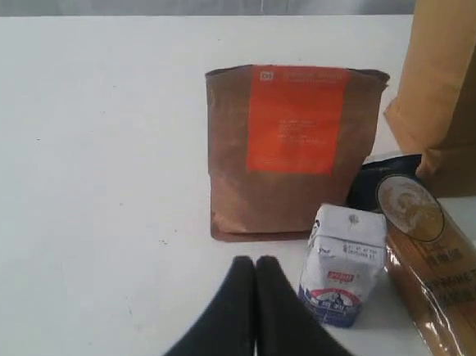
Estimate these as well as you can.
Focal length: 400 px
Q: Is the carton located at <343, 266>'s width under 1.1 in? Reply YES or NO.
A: NO
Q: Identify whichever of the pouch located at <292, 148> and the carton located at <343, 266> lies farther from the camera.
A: the pouch
